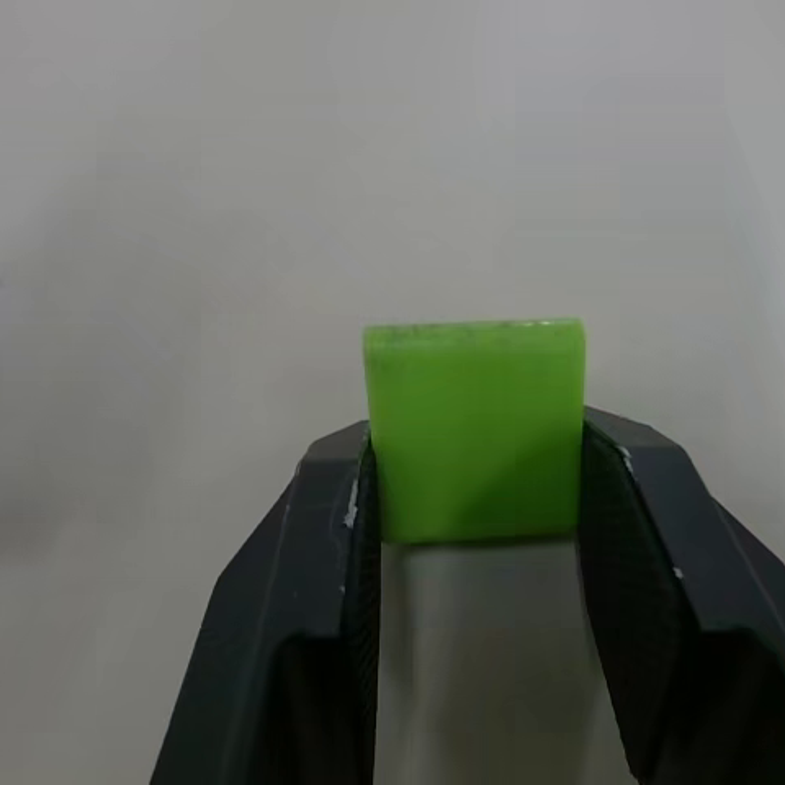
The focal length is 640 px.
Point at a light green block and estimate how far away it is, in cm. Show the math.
Pixel: (476, 429)
Endpoints: (473, 322), (480, 540)
Size in the image = sqrt((480 - 473)^2 + (540 - 322)^2) = 218 px
Real size: about 3.0 cm
Depth = focal length * real size / size in the image = 640 * 3.0 / 218 = 8.8 cm
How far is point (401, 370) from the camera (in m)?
0.084
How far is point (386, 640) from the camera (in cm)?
9.1
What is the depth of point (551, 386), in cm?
8.5
